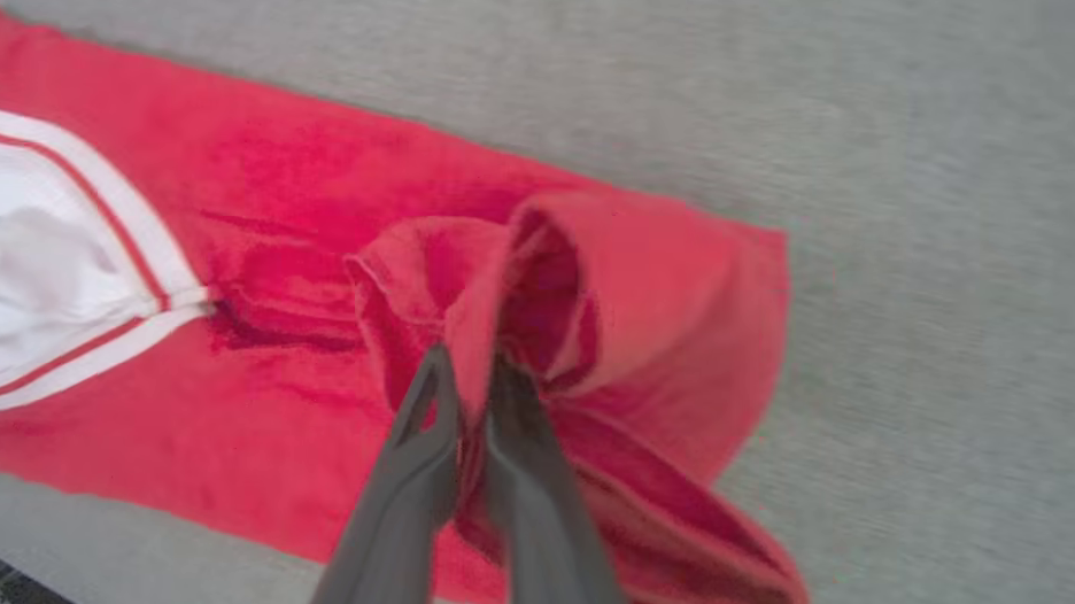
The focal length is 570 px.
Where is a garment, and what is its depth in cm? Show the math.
Position in the image: (247, 389)
Edge pixels: (291, 553), (413, 123)
Apparent span = √((413 - 291)² + (553 - 123)²) = 447 px
True span ≈ 15.3 cm
Distance = focal length × true span / apparent span = 570 × 15.3 / 447 = 19.5 cm
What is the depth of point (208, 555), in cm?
22.7
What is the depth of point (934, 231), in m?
0.161
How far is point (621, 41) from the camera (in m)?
0.181
